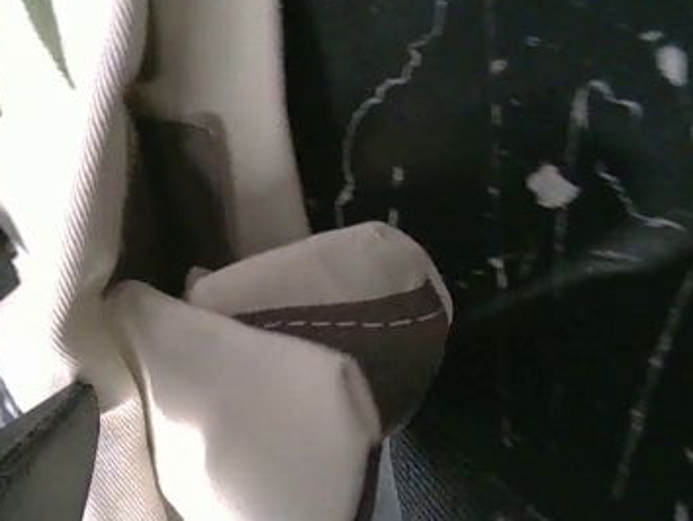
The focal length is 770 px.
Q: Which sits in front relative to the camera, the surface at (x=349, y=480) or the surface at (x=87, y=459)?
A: The surface at (x=349, y=480).
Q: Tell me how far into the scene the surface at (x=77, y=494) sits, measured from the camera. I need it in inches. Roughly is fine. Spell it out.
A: Five inches.
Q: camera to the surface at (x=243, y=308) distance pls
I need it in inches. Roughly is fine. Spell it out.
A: Five inches.
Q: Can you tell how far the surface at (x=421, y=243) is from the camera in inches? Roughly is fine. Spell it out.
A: Five inches.
